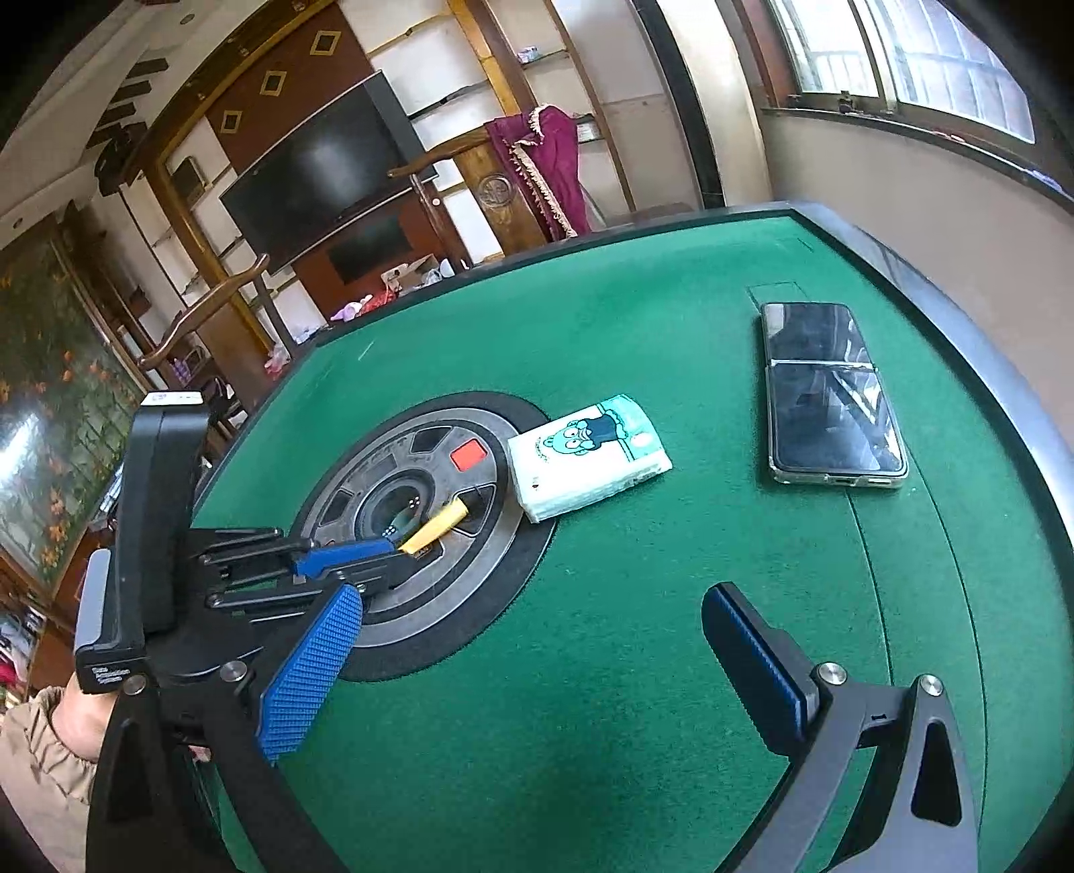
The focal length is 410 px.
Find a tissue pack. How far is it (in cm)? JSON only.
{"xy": [588, 457], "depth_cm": 20.5}
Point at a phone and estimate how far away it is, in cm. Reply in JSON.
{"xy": [830, 397], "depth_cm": 18.3}
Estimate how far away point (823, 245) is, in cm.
30.9
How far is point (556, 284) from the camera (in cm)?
42.9
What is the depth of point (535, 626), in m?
0.176
